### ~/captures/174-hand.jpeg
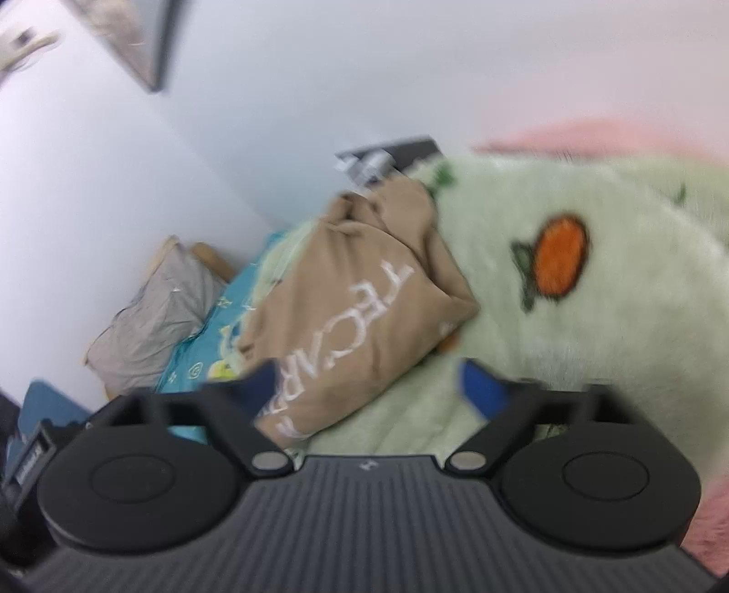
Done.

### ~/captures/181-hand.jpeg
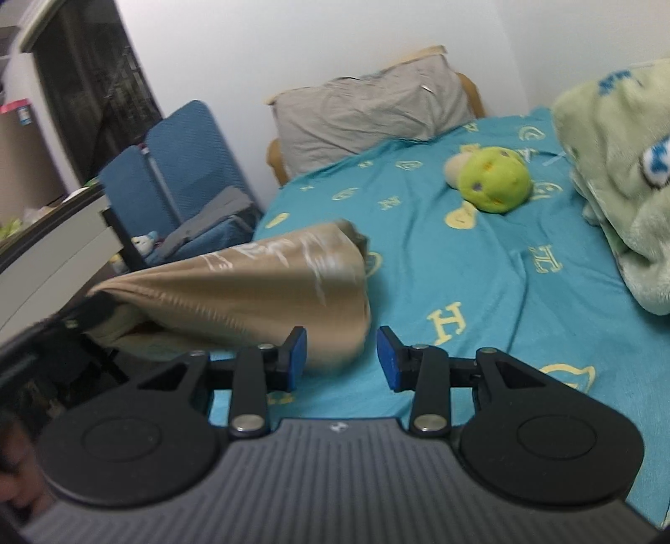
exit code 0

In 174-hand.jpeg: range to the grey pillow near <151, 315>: 42.7 inches.
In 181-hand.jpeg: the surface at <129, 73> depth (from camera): 41.8 inches.
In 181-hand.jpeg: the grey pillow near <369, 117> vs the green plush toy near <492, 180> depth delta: 19.0 inches.
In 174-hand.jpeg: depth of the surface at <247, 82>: 23.9 inches.
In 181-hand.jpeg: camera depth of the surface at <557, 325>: 9.9 inches.
